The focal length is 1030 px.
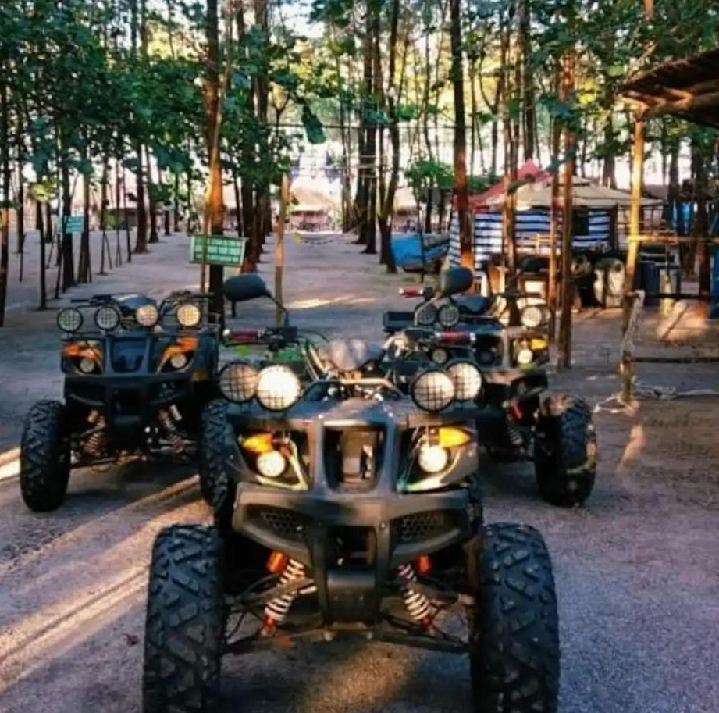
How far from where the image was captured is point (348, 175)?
3797 cm

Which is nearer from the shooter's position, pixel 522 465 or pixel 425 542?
pixel 425 542

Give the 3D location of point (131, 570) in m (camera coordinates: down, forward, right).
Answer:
(1.05, 5.05, -1.12)

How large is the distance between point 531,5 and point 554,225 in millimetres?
6749

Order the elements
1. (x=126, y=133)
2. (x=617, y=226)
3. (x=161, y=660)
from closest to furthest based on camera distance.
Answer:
(x=161, y=660), (x=126, y=133), (x=617, y=226)

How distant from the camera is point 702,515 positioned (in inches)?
240

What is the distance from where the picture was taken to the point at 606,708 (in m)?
3.58

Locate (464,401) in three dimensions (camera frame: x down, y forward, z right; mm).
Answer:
(169, 3836, 392)

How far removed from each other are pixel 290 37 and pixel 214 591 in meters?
7.31

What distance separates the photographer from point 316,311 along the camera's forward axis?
1802 centimetres

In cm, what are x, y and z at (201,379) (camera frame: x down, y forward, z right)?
(15, 682, -105)

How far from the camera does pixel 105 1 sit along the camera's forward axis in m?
12.7

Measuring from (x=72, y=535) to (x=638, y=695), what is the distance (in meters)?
3.22

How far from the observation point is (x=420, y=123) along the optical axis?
28.6m

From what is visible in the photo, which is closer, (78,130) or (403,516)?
(403,516)

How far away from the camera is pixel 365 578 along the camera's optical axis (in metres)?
3.21

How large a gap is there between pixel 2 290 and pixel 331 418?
1373 centimetres

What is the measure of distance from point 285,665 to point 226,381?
1102 millimetres

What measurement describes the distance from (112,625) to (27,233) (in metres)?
41.0

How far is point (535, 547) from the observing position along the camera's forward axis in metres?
3.37

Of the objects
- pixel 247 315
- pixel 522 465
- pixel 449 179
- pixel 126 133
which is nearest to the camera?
pixel 522 465

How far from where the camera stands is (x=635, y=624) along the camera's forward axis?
14.3 feet

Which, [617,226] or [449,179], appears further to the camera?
[449,179]
